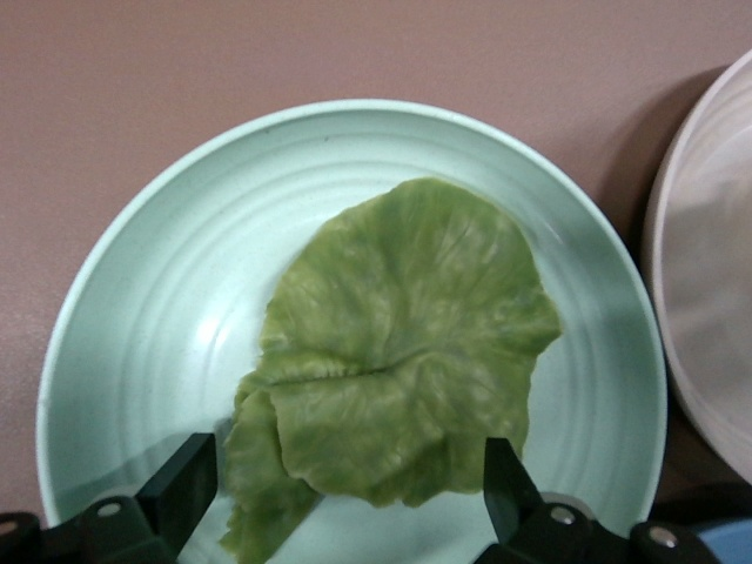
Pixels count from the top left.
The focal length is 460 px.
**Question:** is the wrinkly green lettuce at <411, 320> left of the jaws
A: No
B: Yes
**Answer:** A

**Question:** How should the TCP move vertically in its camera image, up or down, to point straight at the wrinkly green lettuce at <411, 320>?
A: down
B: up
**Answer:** B

